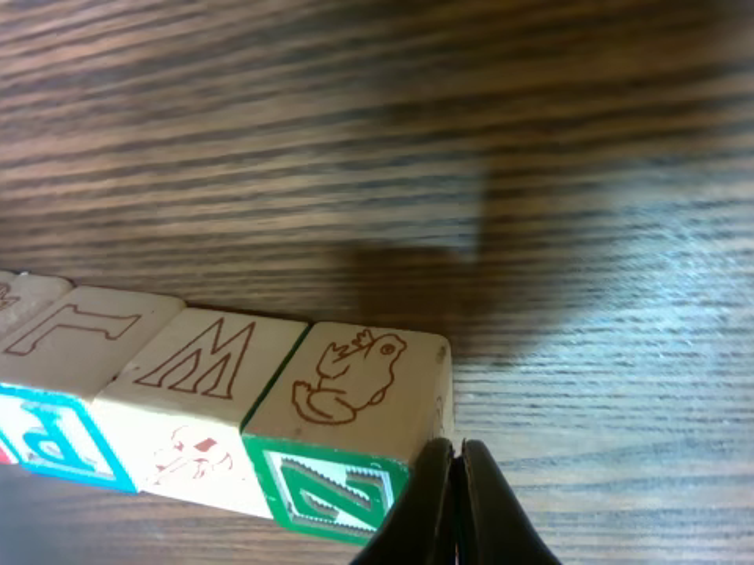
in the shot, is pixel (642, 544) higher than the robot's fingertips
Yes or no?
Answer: No
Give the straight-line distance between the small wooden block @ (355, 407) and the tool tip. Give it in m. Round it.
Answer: 0.02
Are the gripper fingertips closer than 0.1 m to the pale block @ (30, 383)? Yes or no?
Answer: Yes
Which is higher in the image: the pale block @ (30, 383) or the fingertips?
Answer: The pale block @ (30, 383)
